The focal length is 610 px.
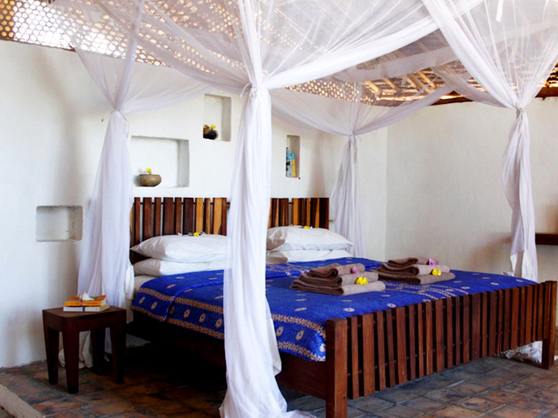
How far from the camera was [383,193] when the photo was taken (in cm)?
633

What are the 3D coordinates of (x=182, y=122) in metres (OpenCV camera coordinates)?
(-0.72, -0.66, 4.65)

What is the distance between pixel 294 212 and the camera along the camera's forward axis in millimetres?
5455

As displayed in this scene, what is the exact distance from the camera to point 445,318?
3201 millimetres

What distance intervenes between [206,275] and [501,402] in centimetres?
190

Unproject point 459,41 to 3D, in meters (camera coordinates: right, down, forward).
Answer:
(0.96, -0.89, 3.18)

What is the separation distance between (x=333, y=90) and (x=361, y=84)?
0.83 feet

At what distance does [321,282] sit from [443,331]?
2.28 ft

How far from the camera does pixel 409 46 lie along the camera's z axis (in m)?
3.97

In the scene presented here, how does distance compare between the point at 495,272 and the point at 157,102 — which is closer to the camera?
the point at 157,102

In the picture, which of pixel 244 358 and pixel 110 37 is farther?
pixel 110 37

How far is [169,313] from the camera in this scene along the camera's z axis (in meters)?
3.51

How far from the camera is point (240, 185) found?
2.66 metres

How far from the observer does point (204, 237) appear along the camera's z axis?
172 inches

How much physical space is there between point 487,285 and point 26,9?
3526 millimetres

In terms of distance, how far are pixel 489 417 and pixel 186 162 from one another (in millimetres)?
2860

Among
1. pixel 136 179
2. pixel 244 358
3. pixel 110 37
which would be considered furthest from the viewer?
pixel 136 179

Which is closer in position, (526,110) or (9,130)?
(9,130)

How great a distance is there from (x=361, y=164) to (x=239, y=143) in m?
3.55

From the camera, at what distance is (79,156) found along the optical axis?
413cm

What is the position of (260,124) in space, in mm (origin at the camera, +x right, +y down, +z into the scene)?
(-77, -368, 2640)

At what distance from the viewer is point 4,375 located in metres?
3.70

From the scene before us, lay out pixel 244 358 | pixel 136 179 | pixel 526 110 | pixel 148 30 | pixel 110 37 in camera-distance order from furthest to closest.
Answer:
1. pixel 526 110
2. pixel 136 179
3. pixel 110 37
4. pixel 148 30
5. pixel 244 358
